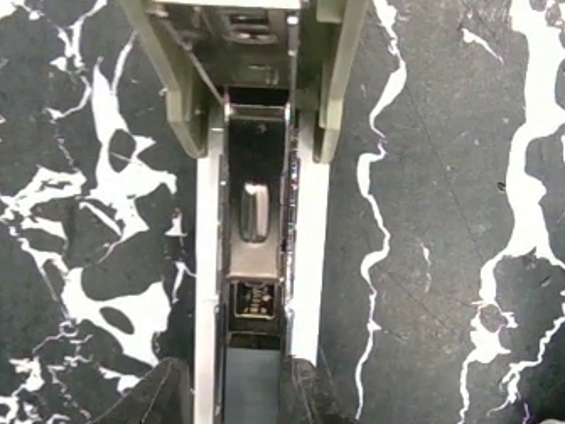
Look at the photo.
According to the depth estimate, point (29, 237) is 7.1 inches from the camera.
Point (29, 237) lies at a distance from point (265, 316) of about 2.7 inches.
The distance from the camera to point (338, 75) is 4.2 inches.
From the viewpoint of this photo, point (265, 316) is 5.9 inches away.
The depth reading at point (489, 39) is 6.7 inches.
